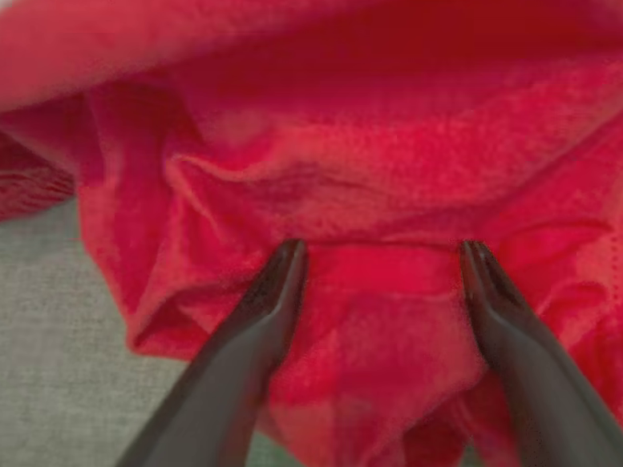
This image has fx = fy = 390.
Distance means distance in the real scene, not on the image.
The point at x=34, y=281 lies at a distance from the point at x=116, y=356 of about 39 millimetres.
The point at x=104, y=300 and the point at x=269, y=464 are 65 millimetres apart.
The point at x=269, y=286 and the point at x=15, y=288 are 90 millimetres apart.
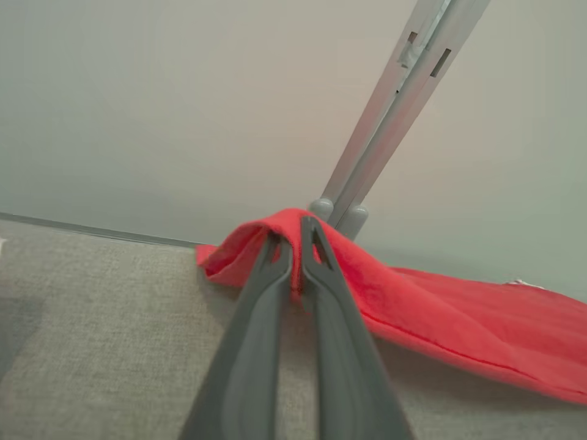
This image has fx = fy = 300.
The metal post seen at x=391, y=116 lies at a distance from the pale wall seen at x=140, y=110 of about 331 millimetres.
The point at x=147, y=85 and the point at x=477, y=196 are 535 millimetres apart.
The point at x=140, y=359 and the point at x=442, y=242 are 582 millimetres apart.
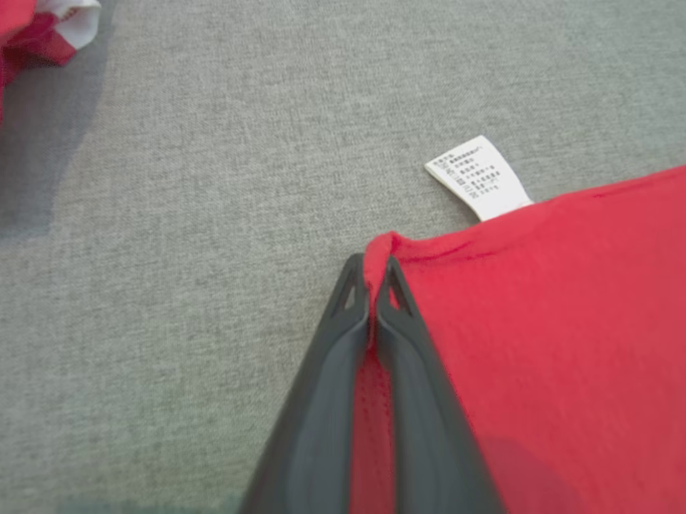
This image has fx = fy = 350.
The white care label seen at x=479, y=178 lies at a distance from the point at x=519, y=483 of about 92 millimetres.
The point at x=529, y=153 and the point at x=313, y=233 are 84 millimetres apart.
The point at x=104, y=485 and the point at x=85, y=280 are 59 millimetres apart.
